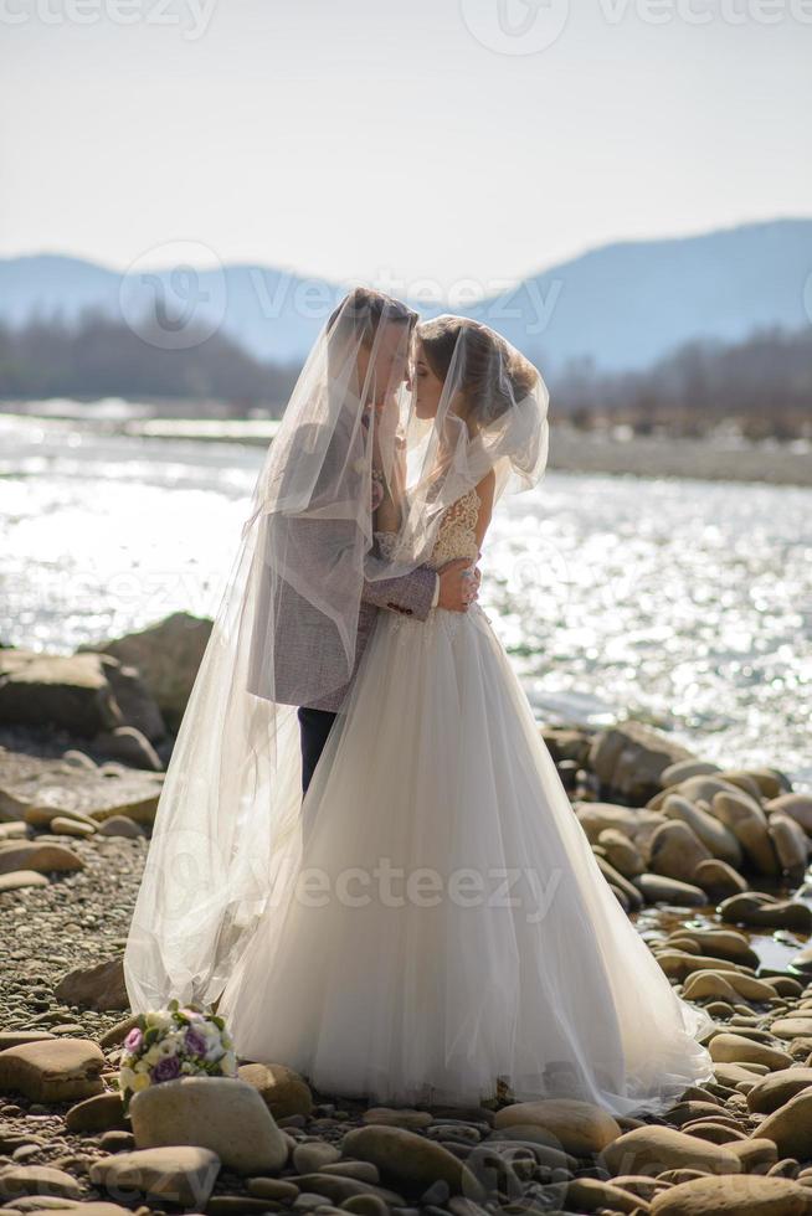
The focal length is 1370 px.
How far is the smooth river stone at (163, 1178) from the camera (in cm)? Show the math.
Edge pixels: (92, 1166), (216, 1181)
Actual size ≈ 29.5 cm
Apparent size = √((216 − 92)² + (1181 − 1166)²) = 125 px
Distance from the camera = focal length × actual size / apparent size = 1370 × 29.5 / 125 = 323.3 cm
